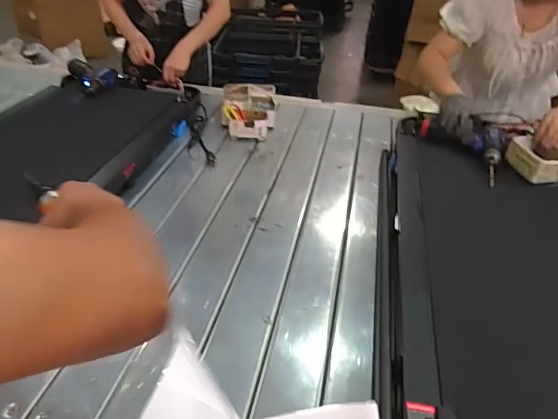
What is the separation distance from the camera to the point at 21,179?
4.378 feet

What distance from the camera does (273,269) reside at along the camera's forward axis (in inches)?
35.49

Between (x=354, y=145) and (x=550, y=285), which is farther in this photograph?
(x=354, y=145)

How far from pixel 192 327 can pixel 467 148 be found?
0.88 metres

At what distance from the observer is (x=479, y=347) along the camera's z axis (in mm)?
996

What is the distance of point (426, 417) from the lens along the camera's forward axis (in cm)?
58.3

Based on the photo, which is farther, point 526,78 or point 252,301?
point 526,78

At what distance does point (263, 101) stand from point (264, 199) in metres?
0.53

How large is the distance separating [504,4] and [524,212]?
27.29 inches

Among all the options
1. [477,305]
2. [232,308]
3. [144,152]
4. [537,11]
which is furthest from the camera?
[537,11]

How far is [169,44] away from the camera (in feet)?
5.58

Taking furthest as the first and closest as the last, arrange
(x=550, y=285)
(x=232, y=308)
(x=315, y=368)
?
(x=550, y=285) > (x=232, y=308) > (x=315, y=368)

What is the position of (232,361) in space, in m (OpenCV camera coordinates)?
(-0.077, 0.248, 0.715)

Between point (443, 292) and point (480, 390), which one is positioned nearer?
point (480, 390)

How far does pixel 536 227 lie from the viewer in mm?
990

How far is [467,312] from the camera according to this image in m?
1.05

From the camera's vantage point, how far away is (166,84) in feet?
5.04

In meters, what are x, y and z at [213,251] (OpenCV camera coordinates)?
(-0.140, 0.089, 0.932)

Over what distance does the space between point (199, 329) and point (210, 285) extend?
0.341 feet

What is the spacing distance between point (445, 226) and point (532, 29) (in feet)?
2.41

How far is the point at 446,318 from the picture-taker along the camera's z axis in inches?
42.33

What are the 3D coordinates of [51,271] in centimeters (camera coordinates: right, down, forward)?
(-12.5, 3.4, 23.4)

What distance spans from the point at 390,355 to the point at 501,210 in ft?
1.86
